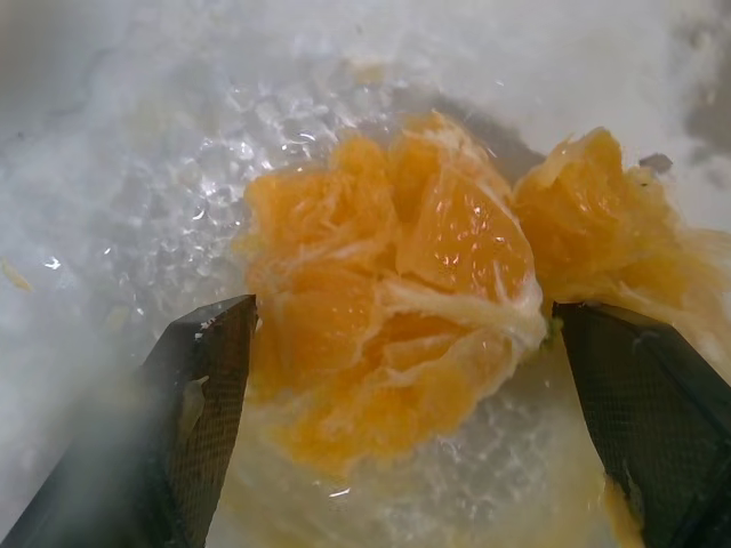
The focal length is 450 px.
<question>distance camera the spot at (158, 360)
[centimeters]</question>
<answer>It's about 6.7 cm away.</answer>
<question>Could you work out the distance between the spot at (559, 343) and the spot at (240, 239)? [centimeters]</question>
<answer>Best guess: 7.7 cm.</answer>
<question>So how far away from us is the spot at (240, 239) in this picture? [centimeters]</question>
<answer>Around 10.9 cm.</answer>
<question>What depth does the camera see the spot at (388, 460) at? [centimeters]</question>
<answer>Somewhere near 9.9 cm.</answer>
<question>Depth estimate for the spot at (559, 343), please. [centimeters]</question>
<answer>I'd estimate 10.0 cm.</answer>
